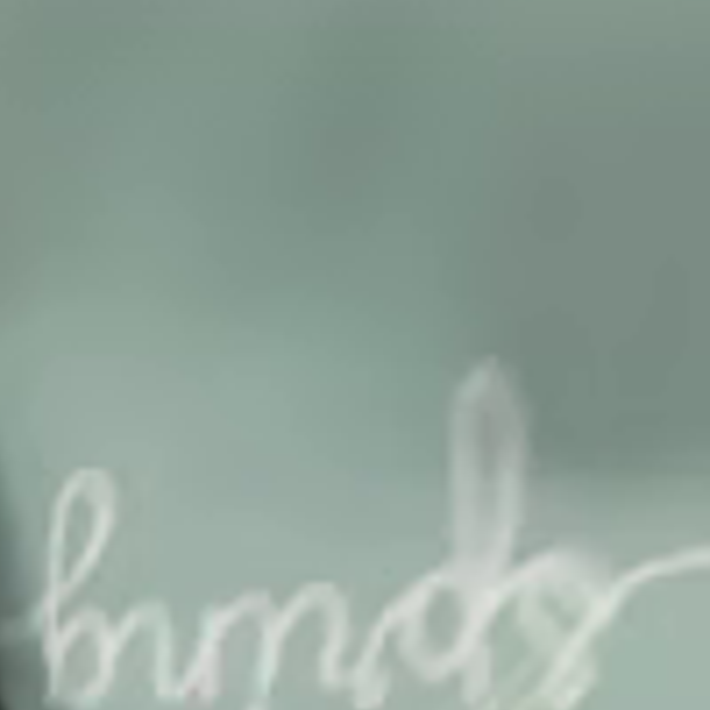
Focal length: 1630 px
the point at (181, 365) distance to camera (centimeters) = 23.0
distance camera to the point at (117, 74) (centimeters) = 21.9
measured depth of the point at (10, 294) (centimeters) = 24.0
viewer distance to the point at (557, 308) (centimeters) = 20.1
